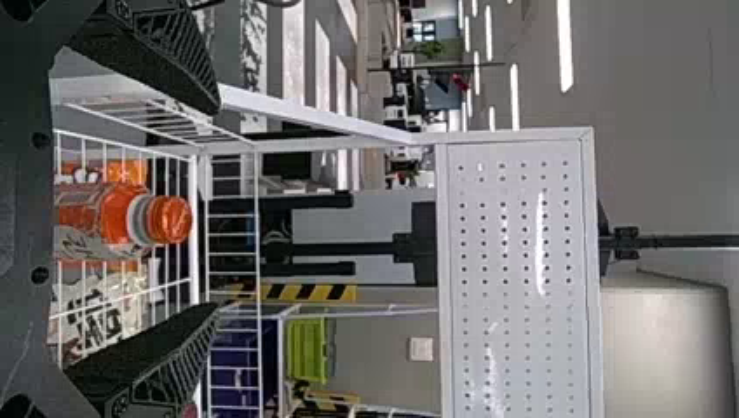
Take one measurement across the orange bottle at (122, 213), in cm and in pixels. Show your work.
Physical size ≈ 6.1 cm
Edges: (122, 183), (122, 260)
Apparent size = 260 - 183 = 77 px
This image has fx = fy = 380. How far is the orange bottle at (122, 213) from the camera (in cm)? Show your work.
Depth = focal length × physical size / apparent size = 380 × 6.1 / 77 = 30.1 cm
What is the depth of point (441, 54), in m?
9.654
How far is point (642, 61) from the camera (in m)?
2.621
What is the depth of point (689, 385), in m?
1.868
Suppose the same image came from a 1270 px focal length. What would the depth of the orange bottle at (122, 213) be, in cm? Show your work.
Depth = focal length × physical size / apparent size = 1270 × 6.1 / 77 = 100.6 cm
